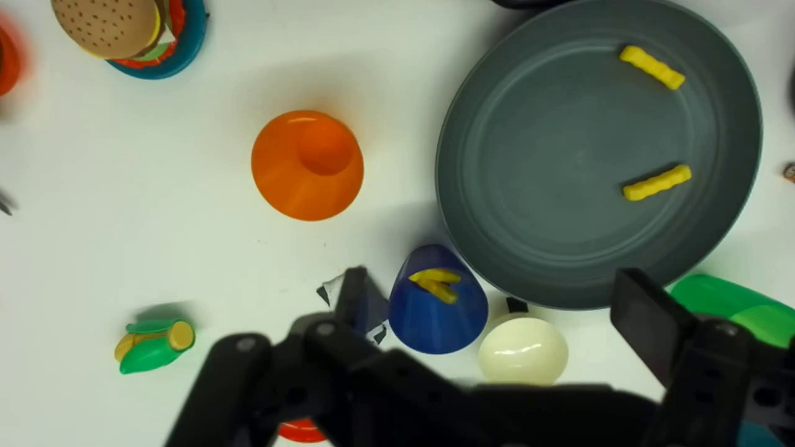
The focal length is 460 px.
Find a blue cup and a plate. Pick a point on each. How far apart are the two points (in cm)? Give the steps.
Blue cup: pixel (437, 326), depth ≈ 37.4 cm
Plate: pixel (567, 126), depth ≈ 37.7 cm
Gap in the image plane ≈ 19.7 cm
Depth gap = 37.7 − 37.4 = 0.3 cm
Distance = √(gap in the image plane² + depth gap²) = √(19.7² + 0.3²) = 19.7 cm
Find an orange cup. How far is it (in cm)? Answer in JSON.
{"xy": [307, 162], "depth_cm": 39.1}
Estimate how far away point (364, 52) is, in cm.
36.3
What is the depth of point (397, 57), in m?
0.36
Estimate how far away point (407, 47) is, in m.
0.36
